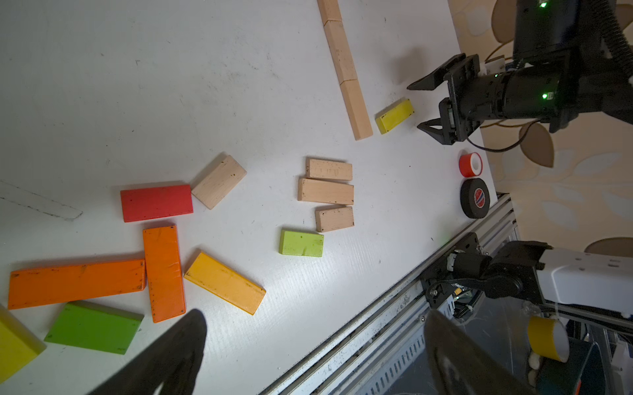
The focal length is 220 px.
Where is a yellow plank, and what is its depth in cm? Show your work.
Location: (207, 273)
Opposite edges: (192, 264), (259, 304)
Size in the image = sqrt((259 - 192)^2 + (304 - 264)^2) = 78 px
Physical size: about 8.7 cm
Distance from the camera = focal length * physical size / size in the image = 220 * 8.7 / 78 = 24.5 cm
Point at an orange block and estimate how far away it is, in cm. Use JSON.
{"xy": [161, 251], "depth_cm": 22.4}
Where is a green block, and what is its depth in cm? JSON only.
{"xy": [95, 327], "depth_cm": 19.8}
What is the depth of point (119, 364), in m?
0.214
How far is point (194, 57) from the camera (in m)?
0.264
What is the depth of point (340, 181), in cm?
34.6
